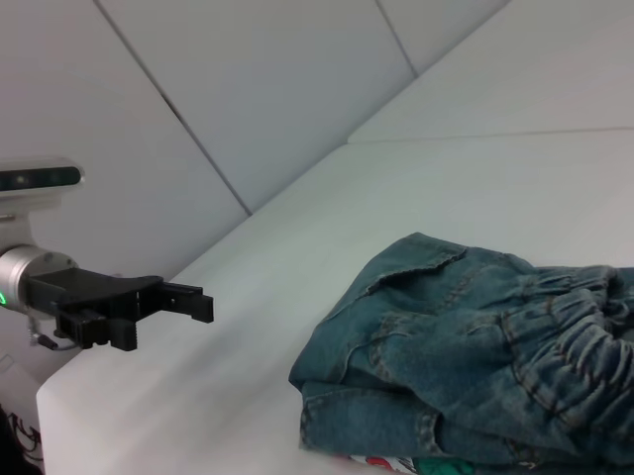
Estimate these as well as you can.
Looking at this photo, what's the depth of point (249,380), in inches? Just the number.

22.0

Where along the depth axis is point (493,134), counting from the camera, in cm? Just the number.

70.9

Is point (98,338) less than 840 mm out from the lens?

yes

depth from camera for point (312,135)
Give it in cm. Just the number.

101.7

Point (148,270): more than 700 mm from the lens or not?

yes

